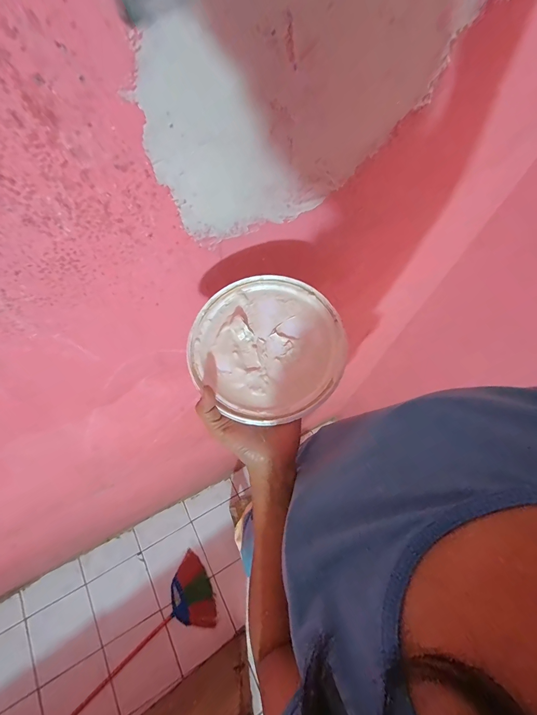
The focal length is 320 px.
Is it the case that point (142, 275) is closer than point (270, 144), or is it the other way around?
point (270, 144)

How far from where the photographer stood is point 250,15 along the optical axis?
261 millimetres

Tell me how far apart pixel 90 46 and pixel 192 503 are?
2.184 meters

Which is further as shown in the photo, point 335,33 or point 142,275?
point 142,275

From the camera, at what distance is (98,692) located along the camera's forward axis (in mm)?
1636

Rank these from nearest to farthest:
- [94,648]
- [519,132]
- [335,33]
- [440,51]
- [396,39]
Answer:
[335,33]
[396,39]
[440,51]
[519,132]
[94,648]

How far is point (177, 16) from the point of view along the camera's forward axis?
0.238 metres

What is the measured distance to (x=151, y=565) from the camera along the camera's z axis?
1.916 m

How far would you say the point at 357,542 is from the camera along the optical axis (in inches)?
8.26

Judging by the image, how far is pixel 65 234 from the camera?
0.333m

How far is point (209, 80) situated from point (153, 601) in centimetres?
233.9

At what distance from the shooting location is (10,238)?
1.023 feet

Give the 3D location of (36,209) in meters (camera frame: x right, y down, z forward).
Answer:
(-0.218, -0.139, 0.301)

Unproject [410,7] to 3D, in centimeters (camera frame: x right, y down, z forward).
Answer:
(13.9, -34.4, 31.5)

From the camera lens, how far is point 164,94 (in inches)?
10.82

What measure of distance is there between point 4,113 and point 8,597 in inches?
104.37

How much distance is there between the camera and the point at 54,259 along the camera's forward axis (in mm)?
350

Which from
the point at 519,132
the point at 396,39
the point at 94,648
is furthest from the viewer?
the point at 94,648

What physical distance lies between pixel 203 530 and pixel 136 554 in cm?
40.5

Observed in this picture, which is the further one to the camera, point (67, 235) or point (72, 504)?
point (72, 504)

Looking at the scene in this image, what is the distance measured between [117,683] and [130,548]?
0.601 m

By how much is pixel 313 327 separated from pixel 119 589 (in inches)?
86.71

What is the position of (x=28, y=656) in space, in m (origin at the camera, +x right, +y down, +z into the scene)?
(-1.290, 1.608, 1.724)
